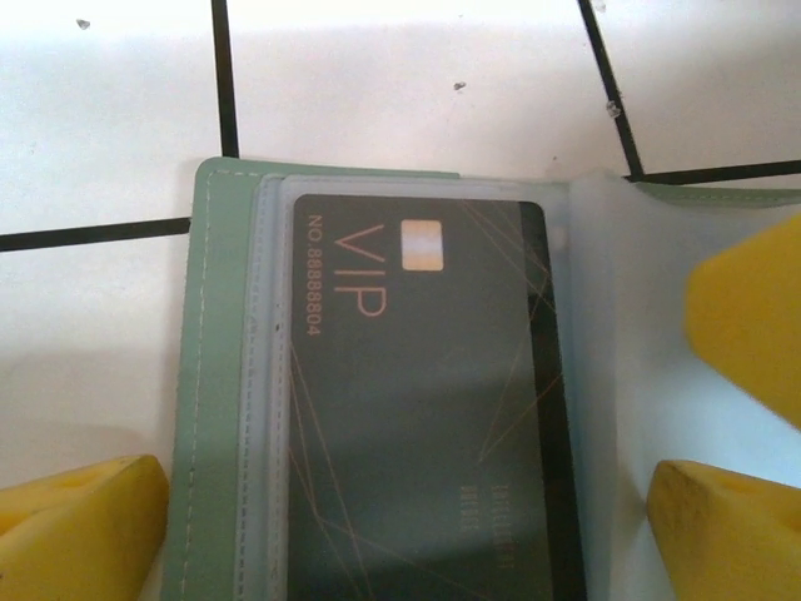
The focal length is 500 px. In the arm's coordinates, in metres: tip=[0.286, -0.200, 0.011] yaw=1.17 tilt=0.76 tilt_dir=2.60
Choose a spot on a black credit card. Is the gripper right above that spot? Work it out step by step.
Black credit card: pixel (432, 493)
Going straight down, the gripper lands at: (405, 483)
Error right in the picture ≈ 0.005 m
Error up in the picture ≈ -0.001 m
Picture right, in the arm's axes = (cos(yaw), sin(yaw)) = (cos(1.17), sin(1.17)) = (0.390, 0.921)
Picture up, in the arm's axes = (-sin(yaw), cos(yaw)) = (-0.921, 0.390)
Move = error right × picture right + error up × picture up = 0.005 × (0.390, 0.921) + (-0.001) × (-0.921, 0.390) = (0.003, 0.004) m
New position = tip + move = (0.286, -0.200) + (0.003, 0.004) = (0.289, -0.196) m
Length of the move = √(0.003² + 0.004²) = 0.005 m
Lined up (within 0.02 m)? 0.005 < 0.02, so yes
